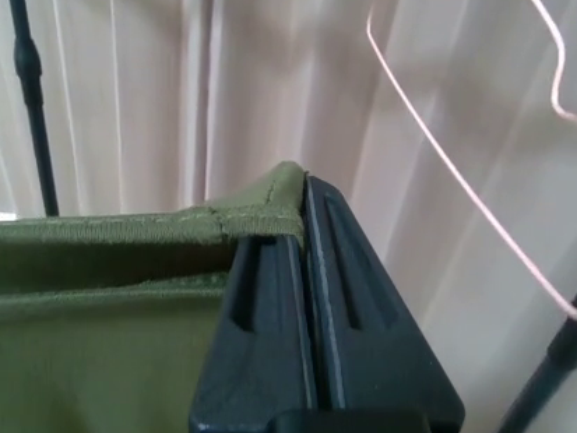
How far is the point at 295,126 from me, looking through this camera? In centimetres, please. 69.7 cm
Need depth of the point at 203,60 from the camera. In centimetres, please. 69.9 cm
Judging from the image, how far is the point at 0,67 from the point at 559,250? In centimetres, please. 103.7 cm
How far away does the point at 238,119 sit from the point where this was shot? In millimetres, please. 730 mm
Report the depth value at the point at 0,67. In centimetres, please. 88.2 cm
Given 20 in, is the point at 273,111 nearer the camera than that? no
